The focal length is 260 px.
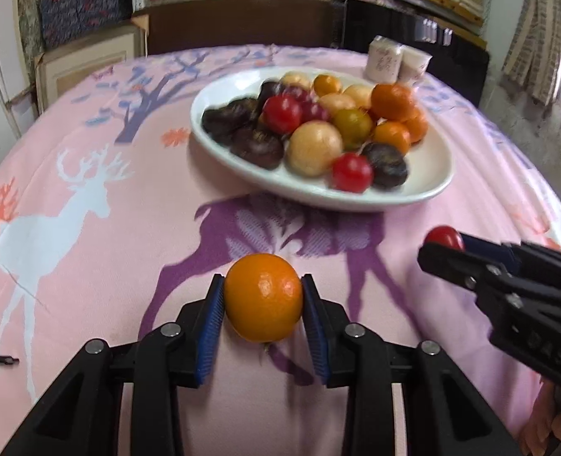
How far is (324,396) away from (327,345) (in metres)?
0.055

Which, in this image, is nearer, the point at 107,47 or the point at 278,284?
the point at 278,284

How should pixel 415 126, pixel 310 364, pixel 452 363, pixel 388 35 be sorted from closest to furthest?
pixel 452 363
pixel 310 364
pixel 415 126
pixel 388 35

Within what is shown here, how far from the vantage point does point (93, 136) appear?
0.225 metres

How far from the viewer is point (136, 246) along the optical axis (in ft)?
0.489

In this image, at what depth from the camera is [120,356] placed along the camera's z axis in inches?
2.64

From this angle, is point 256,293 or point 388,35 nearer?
point 256,293

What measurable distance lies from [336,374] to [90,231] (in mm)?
180

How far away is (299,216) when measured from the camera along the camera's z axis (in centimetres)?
17.9

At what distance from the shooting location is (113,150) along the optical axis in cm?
21.2

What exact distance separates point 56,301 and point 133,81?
1.294 ft

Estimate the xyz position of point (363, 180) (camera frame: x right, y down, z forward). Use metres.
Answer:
(0.058, -0.032, 0.169)

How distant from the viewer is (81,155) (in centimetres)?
19.9

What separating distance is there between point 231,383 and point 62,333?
10.4 cm

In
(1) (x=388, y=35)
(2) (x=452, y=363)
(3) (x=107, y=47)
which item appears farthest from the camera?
(1) (x=388, y=35)

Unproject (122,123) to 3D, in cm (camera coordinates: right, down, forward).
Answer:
(-18.6, -12.4, 24.6)

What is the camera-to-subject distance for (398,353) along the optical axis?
0.075m

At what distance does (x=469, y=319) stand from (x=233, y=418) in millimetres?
160

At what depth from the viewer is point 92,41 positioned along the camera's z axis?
0.672 m

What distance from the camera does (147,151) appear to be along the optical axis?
0.212 metres

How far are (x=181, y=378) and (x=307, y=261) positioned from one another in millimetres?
107

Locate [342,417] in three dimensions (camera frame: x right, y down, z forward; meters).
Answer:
(0.033, 0.094, 0.099)

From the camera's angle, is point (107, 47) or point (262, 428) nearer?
point (262, 428)
